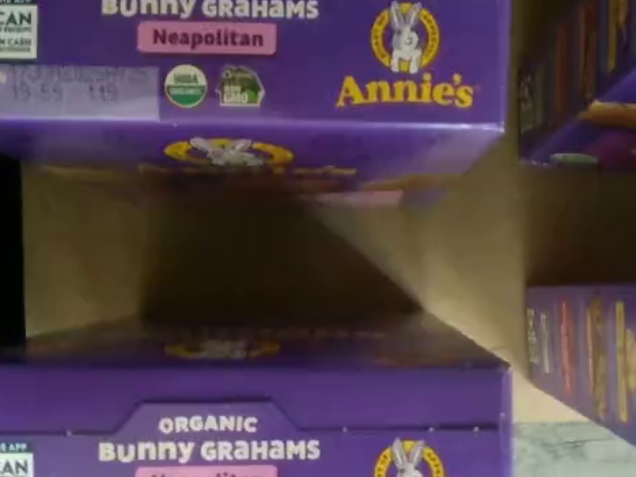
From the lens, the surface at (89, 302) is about 0.392 m away.
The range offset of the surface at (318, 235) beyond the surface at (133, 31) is 0.199 m.
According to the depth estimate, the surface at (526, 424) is 0.445 m from the camera.
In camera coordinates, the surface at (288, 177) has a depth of 0.258 m.
